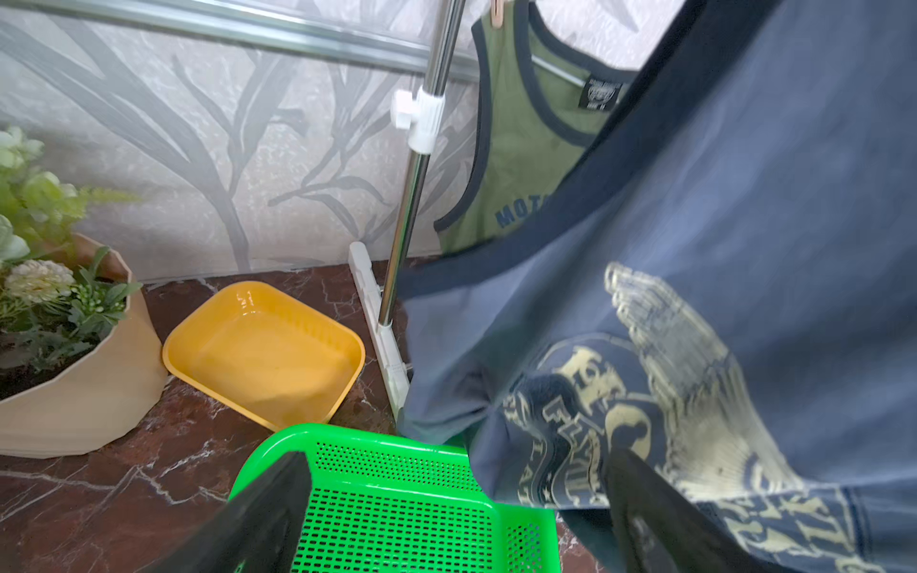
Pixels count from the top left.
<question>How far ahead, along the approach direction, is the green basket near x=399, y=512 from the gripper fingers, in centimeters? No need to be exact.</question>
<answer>~20 cm.</answer>
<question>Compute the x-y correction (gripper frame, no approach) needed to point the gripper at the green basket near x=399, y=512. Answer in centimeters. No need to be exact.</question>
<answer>8 cm to the left, 37 cm down.</answer>
